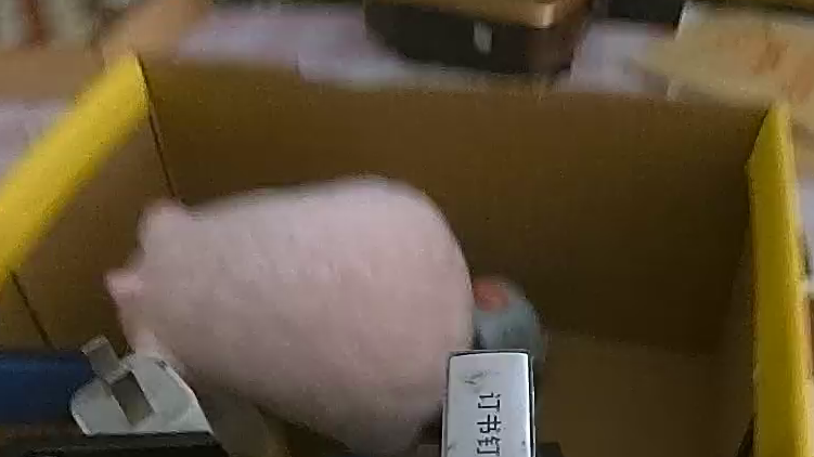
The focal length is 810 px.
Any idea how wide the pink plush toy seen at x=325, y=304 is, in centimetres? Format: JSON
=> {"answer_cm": 6.5}
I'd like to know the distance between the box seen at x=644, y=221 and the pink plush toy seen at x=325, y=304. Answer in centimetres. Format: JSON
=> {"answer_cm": 11.6}
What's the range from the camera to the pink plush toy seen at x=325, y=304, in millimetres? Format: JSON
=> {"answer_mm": 208}
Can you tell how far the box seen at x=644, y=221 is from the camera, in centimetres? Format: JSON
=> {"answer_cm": 27.1}
